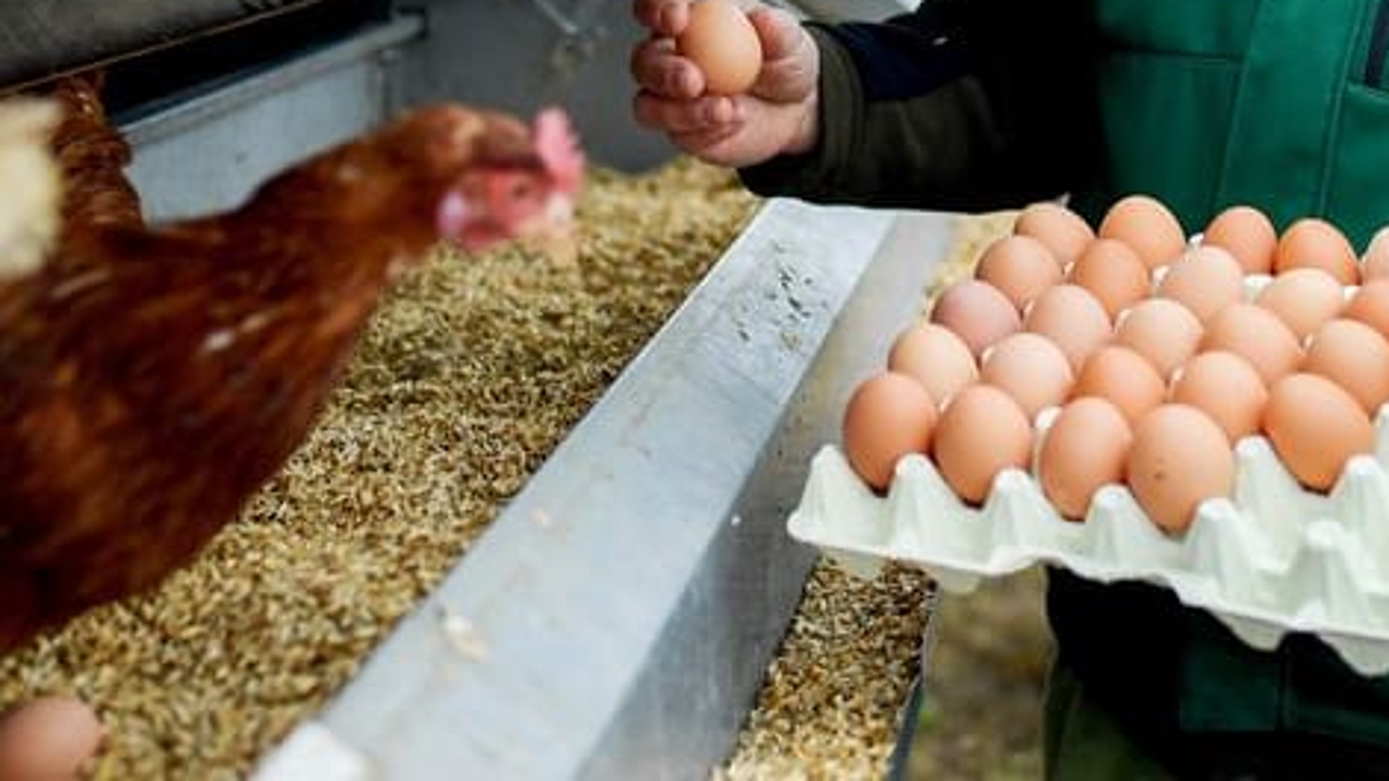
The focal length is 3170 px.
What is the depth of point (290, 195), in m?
1.215
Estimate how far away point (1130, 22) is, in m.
1.686
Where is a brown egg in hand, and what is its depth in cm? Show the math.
Position in the image: (721, 45)
Opposite edges: (697, 1), (744, 89)
Apparent size = √((744 - 697)² + (89 - 1)²) = 100 px
True size ≈ 4.8 cm
Depth = focal length × true size / apparent size = 3170 × 4.8 / 100 = 152.2 cm
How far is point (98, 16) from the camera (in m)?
1.567
